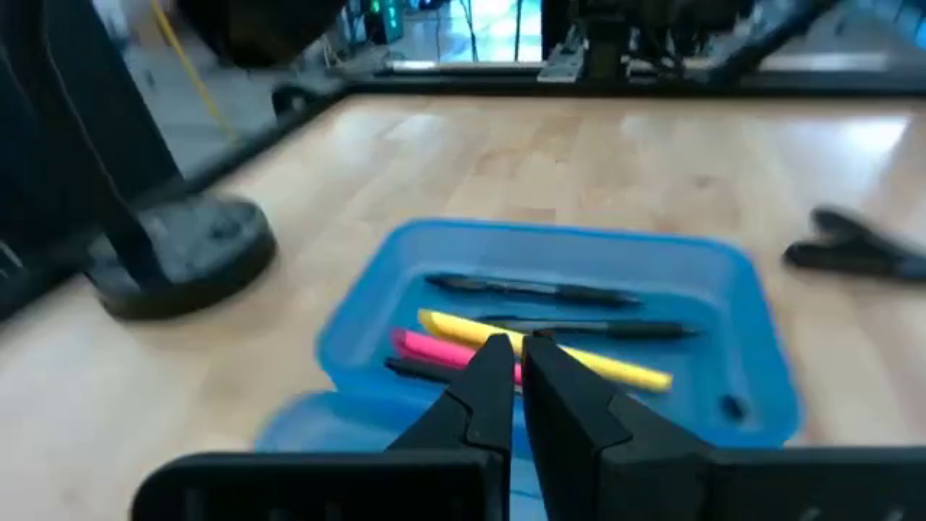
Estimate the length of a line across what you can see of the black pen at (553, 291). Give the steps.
Physical span ≈ 14.5 cm
Opposite edges: (425, 278), (640, 301)
Apparent span = √((640 - 425)² + (301 - 278)²) = 216 px
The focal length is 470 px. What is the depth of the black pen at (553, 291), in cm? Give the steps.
Depth = focal length · physical span / apparent span = 470 · 14.5 / 216 = 31.6 cm
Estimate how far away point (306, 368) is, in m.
0.29
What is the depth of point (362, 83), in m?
0.75
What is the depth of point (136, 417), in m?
0.27
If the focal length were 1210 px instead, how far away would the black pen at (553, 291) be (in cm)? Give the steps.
Depth = focal length · physical span / apparent span = 1210 · 14.5 / 216 = 81.2 cm
